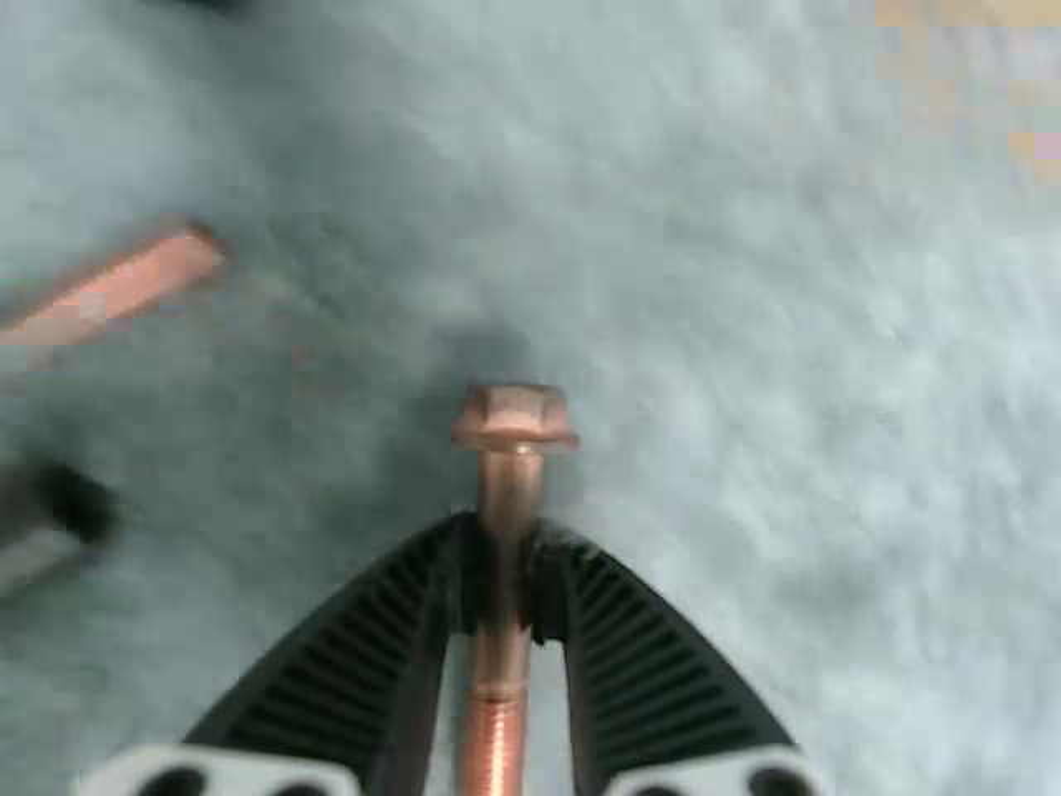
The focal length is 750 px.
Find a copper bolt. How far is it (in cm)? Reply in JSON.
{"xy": [514, 423], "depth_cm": 11.2}
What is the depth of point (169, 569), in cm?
13.7
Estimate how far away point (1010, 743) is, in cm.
14.2
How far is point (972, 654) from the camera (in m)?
0.14
